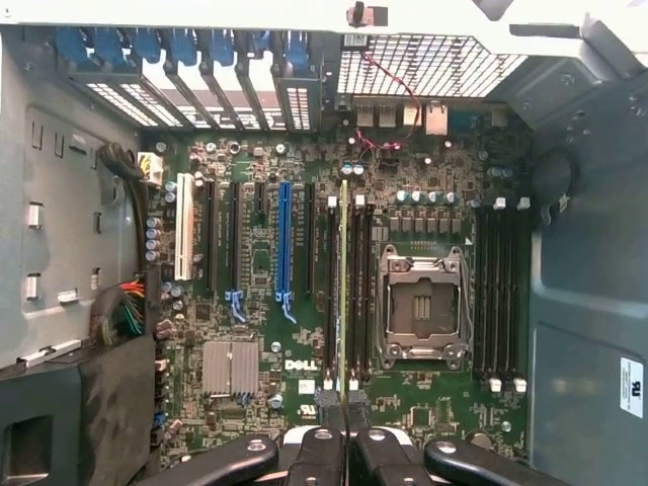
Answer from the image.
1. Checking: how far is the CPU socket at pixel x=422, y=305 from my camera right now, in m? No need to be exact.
0.33m.
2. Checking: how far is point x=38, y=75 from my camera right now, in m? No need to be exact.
0.21m.
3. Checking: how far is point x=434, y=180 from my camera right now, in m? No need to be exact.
0.34m.
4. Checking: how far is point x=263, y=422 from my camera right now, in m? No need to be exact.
0.33m.
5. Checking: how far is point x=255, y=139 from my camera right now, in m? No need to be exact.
0.34m.
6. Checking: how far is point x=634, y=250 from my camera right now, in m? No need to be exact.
0.23m.
